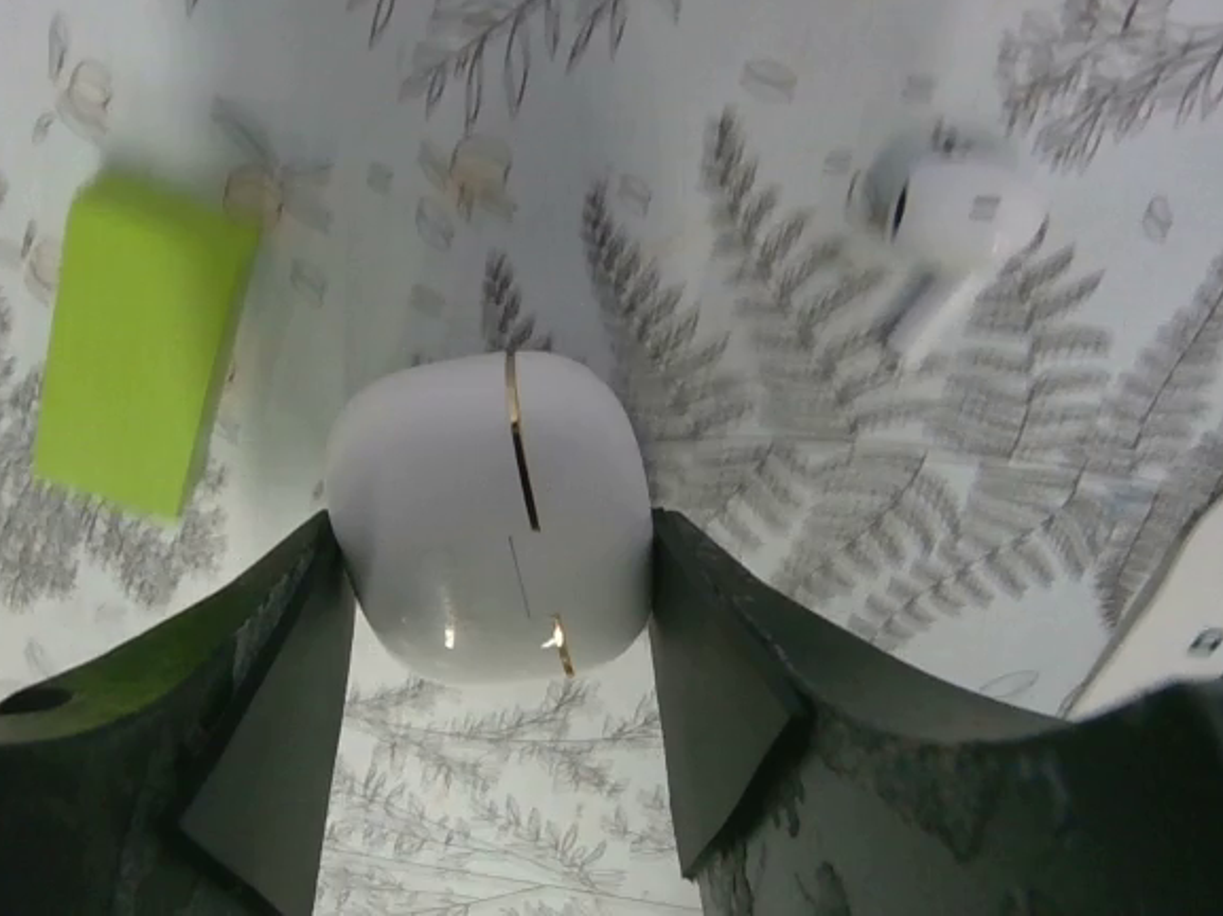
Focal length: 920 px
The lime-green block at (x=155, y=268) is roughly 25 millimetres across.
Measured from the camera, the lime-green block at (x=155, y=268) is 127 millimetres away.
